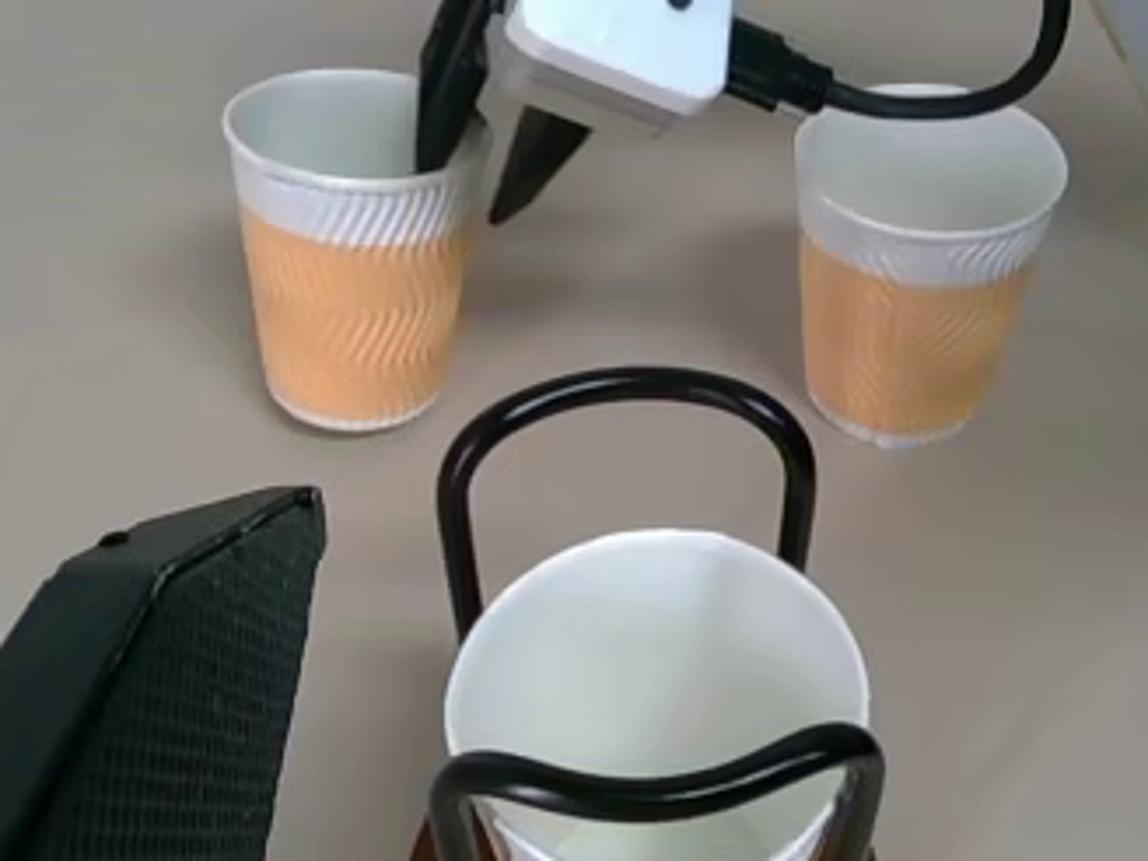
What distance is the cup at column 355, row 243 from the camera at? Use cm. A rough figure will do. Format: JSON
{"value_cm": 35}

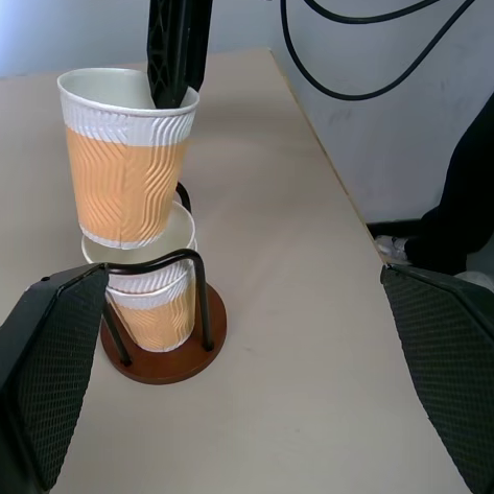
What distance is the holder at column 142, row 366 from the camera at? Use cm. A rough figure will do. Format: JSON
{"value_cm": 30}

